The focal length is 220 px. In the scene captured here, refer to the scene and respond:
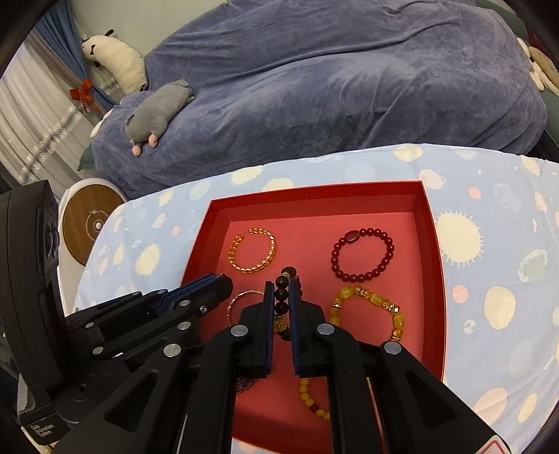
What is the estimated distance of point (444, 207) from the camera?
0.196 m

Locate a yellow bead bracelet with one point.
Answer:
(370, 310)

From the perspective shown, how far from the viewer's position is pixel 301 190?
8.58 inches

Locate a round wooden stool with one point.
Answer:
(91, 220)

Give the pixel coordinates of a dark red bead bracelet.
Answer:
(363, 256)

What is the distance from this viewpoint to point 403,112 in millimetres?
519

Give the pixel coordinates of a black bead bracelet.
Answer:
(281,295)

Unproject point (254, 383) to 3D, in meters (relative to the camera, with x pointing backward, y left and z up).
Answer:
(-0.174, 0.026, -0.145)

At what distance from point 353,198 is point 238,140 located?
622 mm

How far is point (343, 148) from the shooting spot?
2.275 ft

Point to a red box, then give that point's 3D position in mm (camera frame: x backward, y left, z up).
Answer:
[426,227], at (-163, -130, 7)

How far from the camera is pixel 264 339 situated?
73mm

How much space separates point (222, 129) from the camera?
0.693 m

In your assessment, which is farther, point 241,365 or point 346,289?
point 346,289

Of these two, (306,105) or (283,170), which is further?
(306,105)

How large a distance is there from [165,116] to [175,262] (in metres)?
0.855

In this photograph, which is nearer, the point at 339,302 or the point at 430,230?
the point at 430,230

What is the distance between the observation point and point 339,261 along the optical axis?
8.39 inches

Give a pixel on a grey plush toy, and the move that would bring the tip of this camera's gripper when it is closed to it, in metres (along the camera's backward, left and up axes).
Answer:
[157, 111], offset (-0.624, 0.564, 0.598)

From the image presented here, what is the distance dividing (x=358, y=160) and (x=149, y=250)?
0.375m

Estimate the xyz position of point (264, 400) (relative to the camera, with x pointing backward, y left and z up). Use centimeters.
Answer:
(-16.2, 1.6, -15.7)

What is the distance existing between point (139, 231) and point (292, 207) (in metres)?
0.341

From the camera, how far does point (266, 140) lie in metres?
0.695
